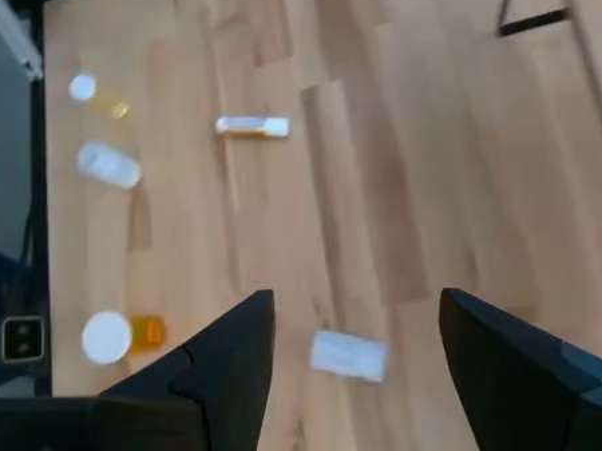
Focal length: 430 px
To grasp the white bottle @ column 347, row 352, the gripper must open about 1.4 inches.
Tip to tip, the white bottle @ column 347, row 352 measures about 2.5 inches.
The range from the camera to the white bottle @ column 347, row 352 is 14.2 inches.
